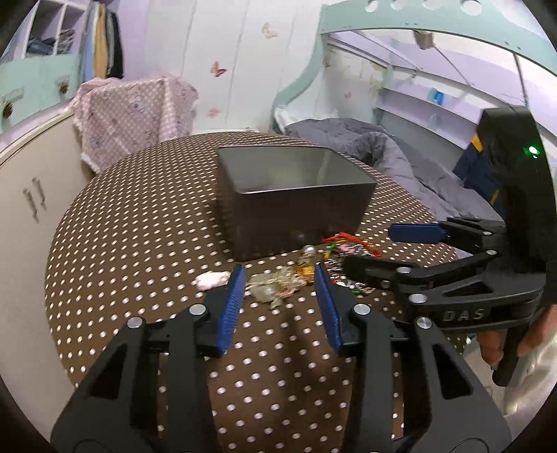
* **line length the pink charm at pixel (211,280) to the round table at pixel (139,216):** 12 centimeters
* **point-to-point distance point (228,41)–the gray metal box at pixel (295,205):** 166 centimeters
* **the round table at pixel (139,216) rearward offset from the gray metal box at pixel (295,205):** 3 centimeters
